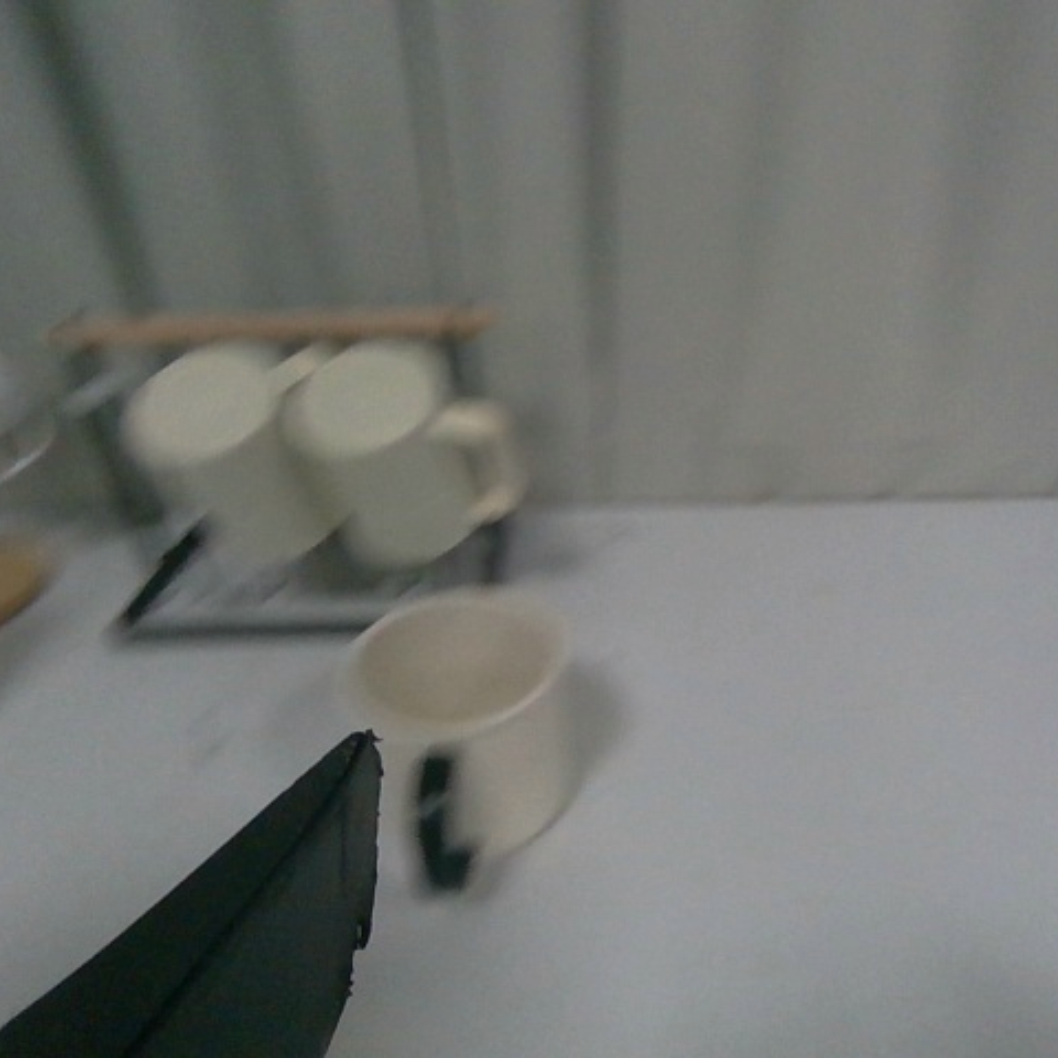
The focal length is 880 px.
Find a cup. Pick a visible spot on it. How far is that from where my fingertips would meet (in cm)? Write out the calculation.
Where the fingertips would meet: pixel (701, 737), depth ≈ 10.0 cm
Cup: pixel (457, 677), depth ≈ 44.9 cm
Forward = object depth - fingertip depth = 44.9 - 10.0 = 34.9 cm
Right of the fingertips ≈ -9.7 cm
Down from the fingertips ≈ 4.8 cm
Total distance = √(forward² + right² + down²) = √(34.9² + (-9.7)² + 4.8²) = 36.5 cm
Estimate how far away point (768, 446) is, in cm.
61.6
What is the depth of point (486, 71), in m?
0.452
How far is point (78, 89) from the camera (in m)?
0.478
